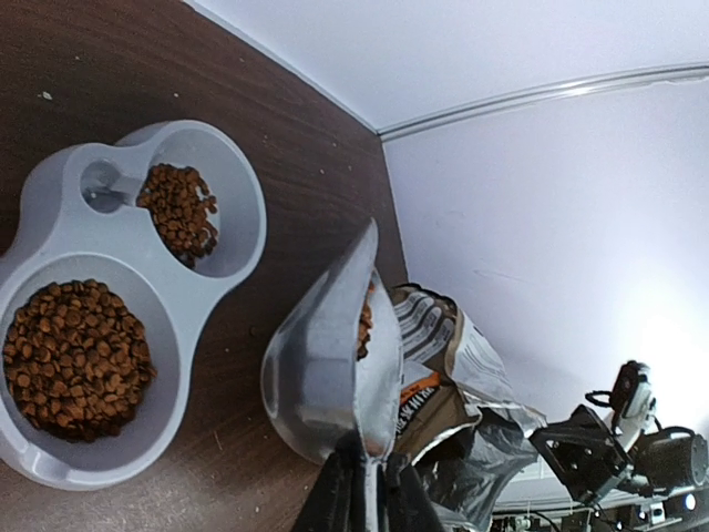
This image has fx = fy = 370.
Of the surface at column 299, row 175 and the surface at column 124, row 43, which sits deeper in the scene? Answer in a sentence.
I'd go with the surface at column 299, row 175.
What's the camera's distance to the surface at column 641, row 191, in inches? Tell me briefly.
26.7in or so.
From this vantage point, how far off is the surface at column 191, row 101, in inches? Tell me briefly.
About 12.6in.
